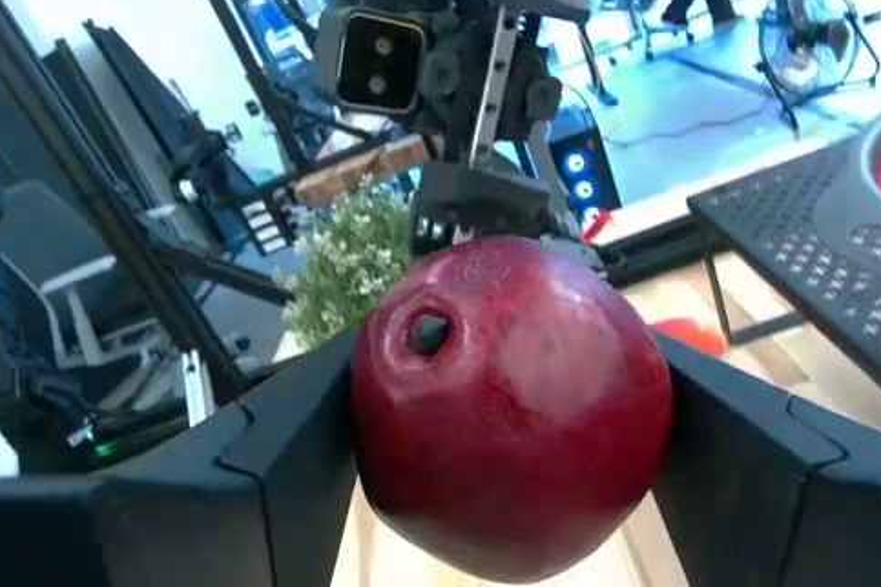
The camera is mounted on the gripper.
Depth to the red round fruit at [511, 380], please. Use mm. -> 73 mm.
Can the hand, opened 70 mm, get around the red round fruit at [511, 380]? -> Yes.
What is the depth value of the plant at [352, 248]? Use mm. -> 482 mm.
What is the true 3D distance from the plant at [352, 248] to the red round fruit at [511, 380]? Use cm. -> 41.8 cm.
